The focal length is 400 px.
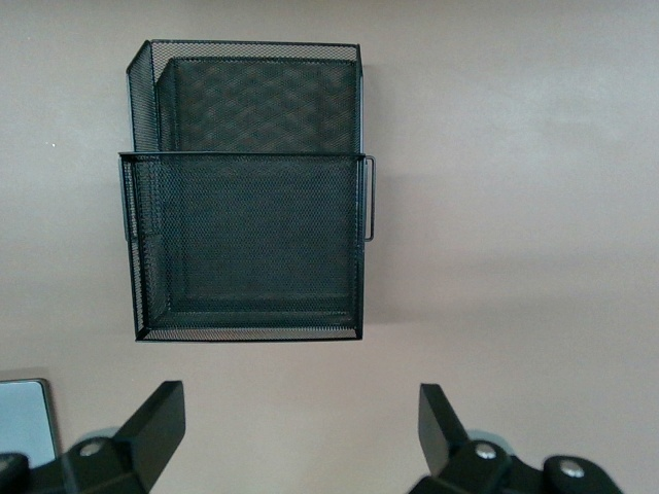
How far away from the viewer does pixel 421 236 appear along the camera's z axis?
0.57 metres

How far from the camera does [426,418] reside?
0.449ft

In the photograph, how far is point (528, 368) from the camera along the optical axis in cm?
61.4

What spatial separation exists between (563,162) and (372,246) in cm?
29.9

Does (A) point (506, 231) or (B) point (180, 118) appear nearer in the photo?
(B) point (180, 118)

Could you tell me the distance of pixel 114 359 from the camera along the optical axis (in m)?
0.59

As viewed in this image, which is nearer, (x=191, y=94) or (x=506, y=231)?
(x=191, y=94)

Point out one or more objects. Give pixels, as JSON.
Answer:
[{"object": "black two-tier wire mesh tray", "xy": [247, 206]}]

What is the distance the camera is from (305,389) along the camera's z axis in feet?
1.99

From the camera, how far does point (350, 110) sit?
54.0cm

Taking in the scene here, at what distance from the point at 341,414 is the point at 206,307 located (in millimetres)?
269

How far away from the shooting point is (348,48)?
525 millimetres

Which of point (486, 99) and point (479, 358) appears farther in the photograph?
point (479, 358)

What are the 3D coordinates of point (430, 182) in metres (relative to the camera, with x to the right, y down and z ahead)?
(0.140, -0.093, 0.563)

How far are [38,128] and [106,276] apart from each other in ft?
0.71

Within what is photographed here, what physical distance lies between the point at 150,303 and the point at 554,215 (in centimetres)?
55.6

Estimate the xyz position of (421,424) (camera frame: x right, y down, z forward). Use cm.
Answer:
(3.2, 6.2, 14.1)

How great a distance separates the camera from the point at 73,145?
53.6 cm
